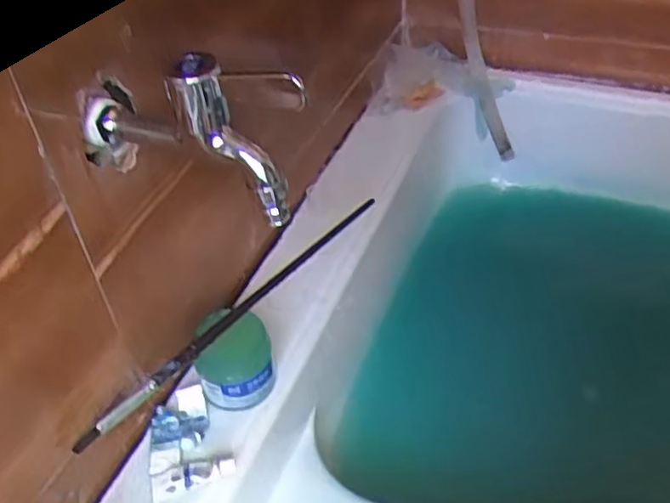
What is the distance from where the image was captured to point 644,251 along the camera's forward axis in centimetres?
86.9

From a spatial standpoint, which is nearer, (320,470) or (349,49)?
(320,470)

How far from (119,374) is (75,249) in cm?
11.3

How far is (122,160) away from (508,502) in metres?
0.731

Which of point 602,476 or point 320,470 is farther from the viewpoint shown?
point 602,476

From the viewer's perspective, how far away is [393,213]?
0.829 m

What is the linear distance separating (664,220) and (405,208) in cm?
33.7

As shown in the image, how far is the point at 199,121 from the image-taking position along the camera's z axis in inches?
13.28

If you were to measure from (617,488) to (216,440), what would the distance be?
654mm

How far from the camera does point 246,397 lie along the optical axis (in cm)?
49.5

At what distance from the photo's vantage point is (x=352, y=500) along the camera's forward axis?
0.516 m

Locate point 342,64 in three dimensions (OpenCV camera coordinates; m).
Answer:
(0.011, -0.273, 0.974)

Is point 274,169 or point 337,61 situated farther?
point 337,61

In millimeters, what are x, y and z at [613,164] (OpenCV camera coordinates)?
(359, -112, 862)

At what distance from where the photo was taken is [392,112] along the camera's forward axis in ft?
2.660

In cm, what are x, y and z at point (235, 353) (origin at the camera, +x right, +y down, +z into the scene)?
(-7.1, 7.3, 47.5)

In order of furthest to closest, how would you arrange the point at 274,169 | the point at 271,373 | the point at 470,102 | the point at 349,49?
the point at 349,49 → the point at 470,102 → the point at 271,373 → the point at 274,169

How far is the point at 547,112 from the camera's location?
84.7 centimetres

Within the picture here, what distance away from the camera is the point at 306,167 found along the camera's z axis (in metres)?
0.775

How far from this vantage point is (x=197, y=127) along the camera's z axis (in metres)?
0.341

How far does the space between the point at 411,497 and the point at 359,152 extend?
1.509 feet

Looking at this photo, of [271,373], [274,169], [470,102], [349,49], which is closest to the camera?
[274,169]

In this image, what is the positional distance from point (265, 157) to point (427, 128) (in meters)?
0.521
